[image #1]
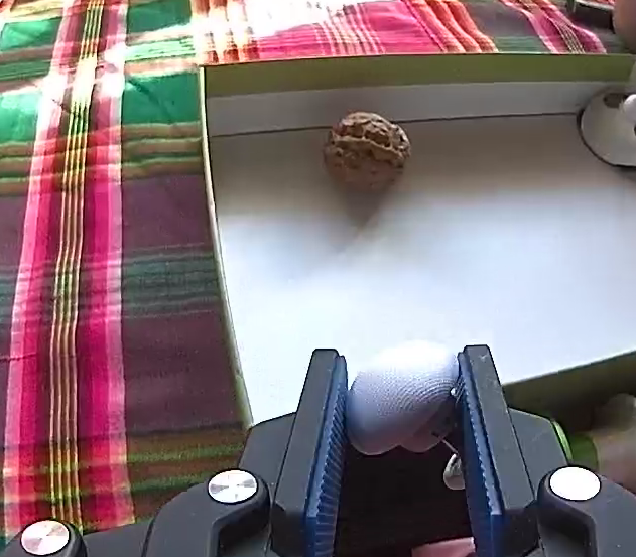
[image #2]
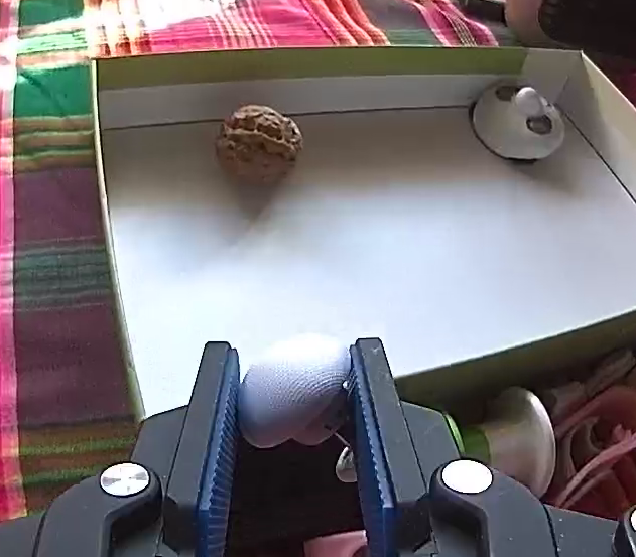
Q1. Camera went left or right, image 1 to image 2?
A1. right

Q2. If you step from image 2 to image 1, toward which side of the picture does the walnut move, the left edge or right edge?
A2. right edge

